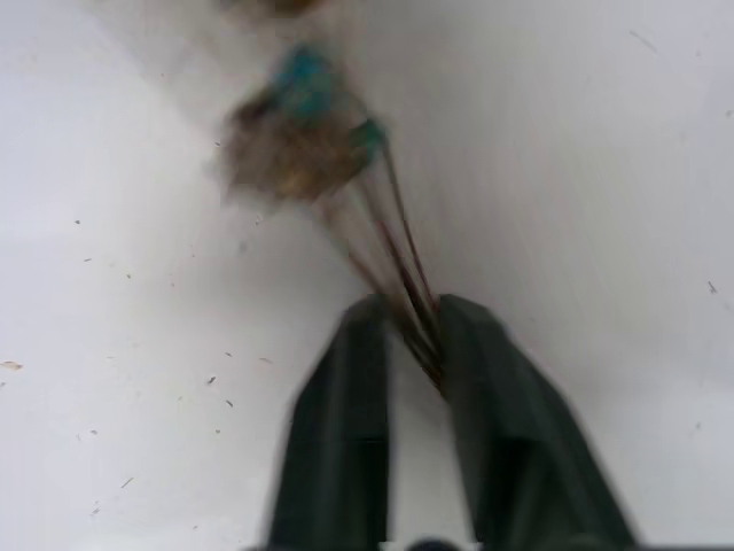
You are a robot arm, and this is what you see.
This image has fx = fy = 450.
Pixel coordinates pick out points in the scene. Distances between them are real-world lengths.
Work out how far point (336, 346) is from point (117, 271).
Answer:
Around 6.1 centimeters.
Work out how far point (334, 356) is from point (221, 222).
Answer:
Around 4.6 centimeters.
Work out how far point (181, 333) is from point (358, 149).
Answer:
Around 6.0 centimeters.
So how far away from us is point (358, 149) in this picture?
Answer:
Around 8.9 centimeters.
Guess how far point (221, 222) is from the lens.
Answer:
Around 10.4 centimeters.
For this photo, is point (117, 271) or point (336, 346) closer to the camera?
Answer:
Point (336, 346).
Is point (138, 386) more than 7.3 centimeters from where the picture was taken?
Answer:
Yes.
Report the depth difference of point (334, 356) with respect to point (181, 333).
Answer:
Around -2.9 centimeters.
